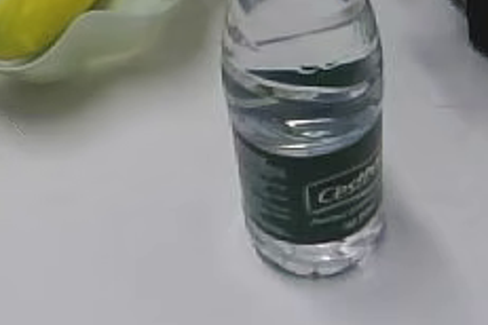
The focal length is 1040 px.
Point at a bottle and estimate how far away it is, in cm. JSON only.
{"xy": [301, 30], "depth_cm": 34.7}
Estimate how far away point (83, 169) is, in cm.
49.1
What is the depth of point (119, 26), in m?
0.489
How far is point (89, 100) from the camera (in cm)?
52.3
